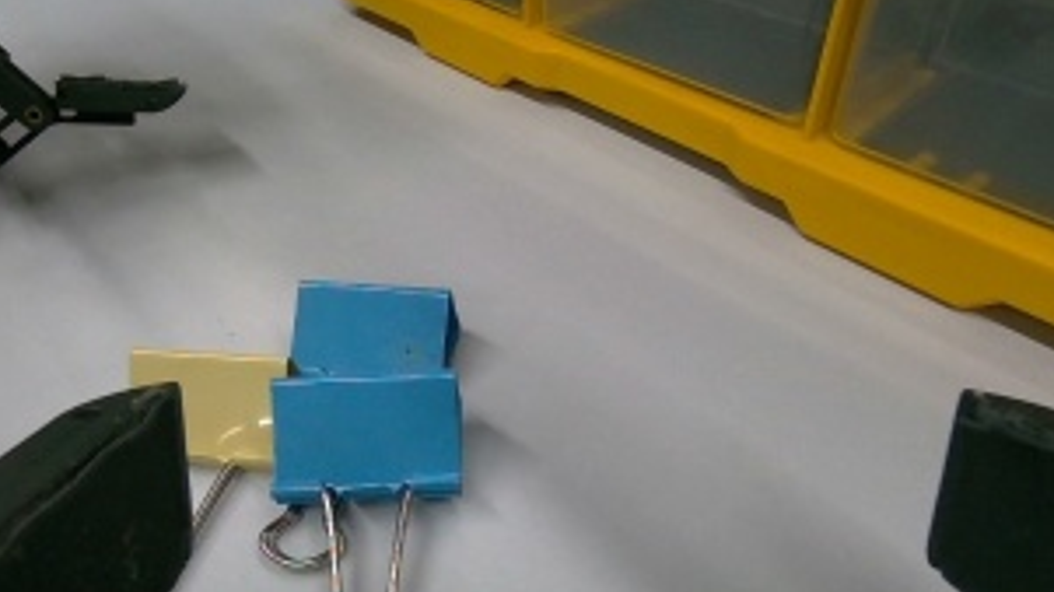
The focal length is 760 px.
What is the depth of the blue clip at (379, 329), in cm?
19.8
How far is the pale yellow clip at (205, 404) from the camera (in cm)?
18.1
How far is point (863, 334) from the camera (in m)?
0.20
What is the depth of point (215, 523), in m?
0.18
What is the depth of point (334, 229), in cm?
25.4
